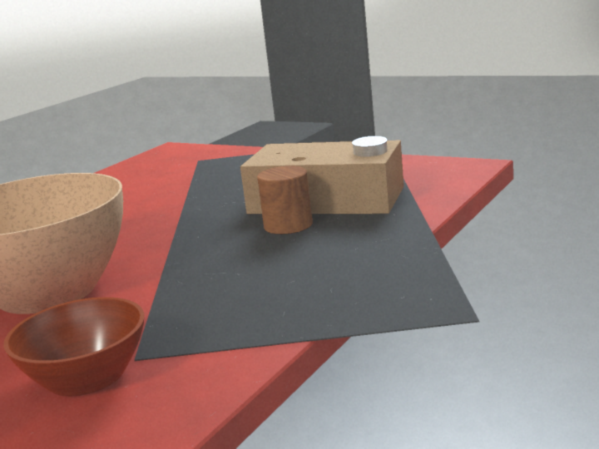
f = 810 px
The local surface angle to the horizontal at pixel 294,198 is 90 degrees.
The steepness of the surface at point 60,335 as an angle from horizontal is 60 degrees.
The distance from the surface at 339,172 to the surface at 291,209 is 0.077m.
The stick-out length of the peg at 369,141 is 0.013m.
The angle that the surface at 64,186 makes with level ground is 82 degrees.
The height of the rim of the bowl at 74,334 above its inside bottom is 0.040m.
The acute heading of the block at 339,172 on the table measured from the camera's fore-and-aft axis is 71 degrees.
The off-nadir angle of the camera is 70 degrees.
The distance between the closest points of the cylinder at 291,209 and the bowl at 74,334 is 0.254m.
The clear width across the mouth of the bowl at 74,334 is 0.100m.
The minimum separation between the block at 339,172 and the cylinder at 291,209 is 0.011m.
